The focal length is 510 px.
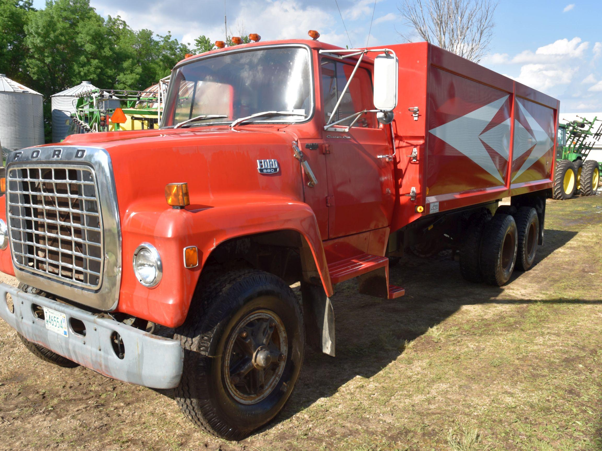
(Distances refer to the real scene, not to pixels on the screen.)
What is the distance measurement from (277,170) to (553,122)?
23.3ft

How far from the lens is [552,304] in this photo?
5796 mm

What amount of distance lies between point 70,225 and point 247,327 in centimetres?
115

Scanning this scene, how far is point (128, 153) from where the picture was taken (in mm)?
2750

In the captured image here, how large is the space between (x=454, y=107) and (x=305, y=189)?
2.49 meters

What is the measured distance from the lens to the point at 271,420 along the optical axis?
3254mm

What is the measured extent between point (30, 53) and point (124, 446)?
138 ft

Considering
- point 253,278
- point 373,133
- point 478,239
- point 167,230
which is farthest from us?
point 478,239

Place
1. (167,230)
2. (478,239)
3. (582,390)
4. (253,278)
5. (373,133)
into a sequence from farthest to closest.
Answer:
1. (478,239)
2. (373,133)
3. (582,390)
4. (253,278)
5. (167,230)

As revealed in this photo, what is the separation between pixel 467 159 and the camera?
18.4ft

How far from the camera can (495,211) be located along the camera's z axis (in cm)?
694

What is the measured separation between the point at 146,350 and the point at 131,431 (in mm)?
882

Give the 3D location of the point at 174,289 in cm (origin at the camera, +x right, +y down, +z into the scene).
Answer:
(-63, 32, 256)

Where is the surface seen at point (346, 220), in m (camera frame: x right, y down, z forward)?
(0.36, -0.04, 4.03)

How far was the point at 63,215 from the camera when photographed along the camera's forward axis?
2.96 meters

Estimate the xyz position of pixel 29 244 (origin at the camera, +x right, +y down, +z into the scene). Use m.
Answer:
(-1.71, 0.12, 3.25)

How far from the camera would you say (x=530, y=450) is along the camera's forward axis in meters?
2.95

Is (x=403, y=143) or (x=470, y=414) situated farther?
(x=403, y=143)

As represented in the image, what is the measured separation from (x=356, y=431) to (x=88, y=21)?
1922 inches

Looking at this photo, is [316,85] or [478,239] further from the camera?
[478,239]

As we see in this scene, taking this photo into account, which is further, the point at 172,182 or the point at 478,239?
the point at 478,239

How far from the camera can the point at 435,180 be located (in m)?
4.98

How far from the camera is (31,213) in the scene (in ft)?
10.4
